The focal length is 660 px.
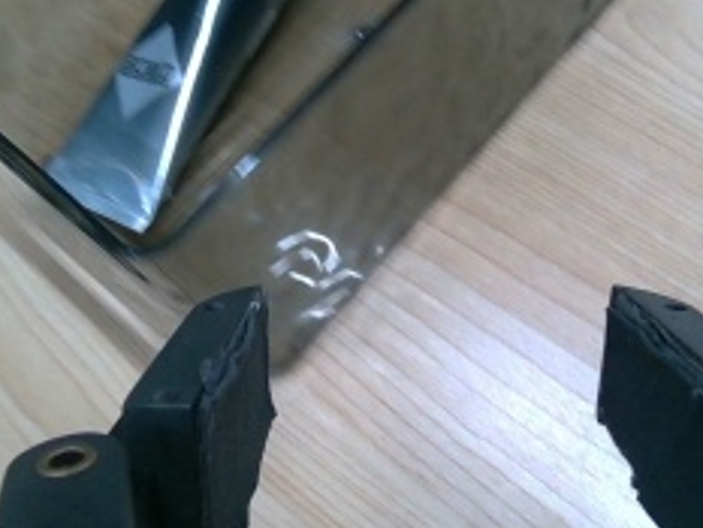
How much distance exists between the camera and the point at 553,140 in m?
0.222

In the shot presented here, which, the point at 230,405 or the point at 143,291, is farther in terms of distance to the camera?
the point at 143,291

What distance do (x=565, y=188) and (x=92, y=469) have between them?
0.180m

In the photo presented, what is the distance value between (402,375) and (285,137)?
0.257 ft

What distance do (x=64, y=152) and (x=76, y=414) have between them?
10.5 cm

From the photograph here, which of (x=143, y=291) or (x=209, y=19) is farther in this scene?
(x=209, y=19)

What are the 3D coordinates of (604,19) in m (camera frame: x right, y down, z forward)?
(0.094, -0.091, 0.244)

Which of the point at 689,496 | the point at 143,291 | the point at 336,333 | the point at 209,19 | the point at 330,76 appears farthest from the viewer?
the point at 209,19

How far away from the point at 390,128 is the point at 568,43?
9.5cm

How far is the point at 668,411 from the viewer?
0.080 meters

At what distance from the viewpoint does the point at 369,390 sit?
19.3cm

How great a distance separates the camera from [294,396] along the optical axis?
19.8 centimetres

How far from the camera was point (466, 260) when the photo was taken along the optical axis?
0.207m

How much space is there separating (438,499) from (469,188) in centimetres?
10.2

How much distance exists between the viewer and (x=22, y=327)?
9.41 inches

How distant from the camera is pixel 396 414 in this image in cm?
18.7

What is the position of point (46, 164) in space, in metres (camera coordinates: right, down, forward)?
(-0.119, -0.039, 0.264)

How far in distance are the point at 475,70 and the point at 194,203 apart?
0.368 feet

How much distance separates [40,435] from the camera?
214 millimetres

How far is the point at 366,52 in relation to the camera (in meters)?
0.163

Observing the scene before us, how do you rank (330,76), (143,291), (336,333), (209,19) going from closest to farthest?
1. (330,76)
2. (336,333)
3. (143,291)
4. (209,19)

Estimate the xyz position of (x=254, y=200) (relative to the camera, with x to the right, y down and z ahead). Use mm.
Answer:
(-23, -15, 162)
